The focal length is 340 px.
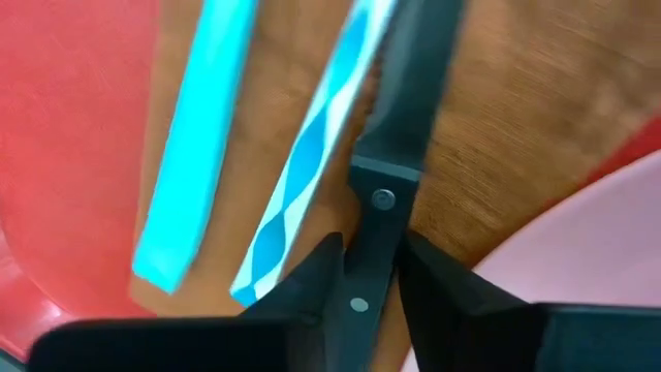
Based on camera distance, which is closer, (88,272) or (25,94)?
(25,94)

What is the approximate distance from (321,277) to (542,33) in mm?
70

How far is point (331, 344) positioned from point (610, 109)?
80 millimetres

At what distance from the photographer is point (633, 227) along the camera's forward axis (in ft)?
0.26

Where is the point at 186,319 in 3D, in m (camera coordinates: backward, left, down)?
(-0.035, 0.016, 0.014)

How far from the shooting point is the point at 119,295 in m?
0.15

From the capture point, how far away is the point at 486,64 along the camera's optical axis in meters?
0.07

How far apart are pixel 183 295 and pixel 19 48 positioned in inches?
3.96

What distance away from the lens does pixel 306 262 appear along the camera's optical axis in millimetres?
79

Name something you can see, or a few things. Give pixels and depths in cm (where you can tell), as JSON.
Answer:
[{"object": "black riveted knife handle", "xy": [398, 134], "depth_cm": 8.5}, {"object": "turquoise-and-white diamond-patterned handle", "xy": [309, 155]}, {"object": "brown napkin", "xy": [485, 155], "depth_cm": 8.1}, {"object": "plain turquoise handle", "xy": [196, 134]}]

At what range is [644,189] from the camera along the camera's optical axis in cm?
7.6

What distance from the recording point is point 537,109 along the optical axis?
0.07m

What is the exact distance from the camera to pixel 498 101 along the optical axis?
2.98 inches

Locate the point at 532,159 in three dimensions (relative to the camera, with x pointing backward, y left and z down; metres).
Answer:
(-0.078, -0.046, -0.006)

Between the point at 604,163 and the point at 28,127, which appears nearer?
the point at 604,163

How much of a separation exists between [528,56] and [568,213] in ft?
0.12

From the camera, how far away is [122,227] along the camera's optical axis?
130mm

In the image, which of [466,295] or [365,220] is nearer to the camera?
[466,295]
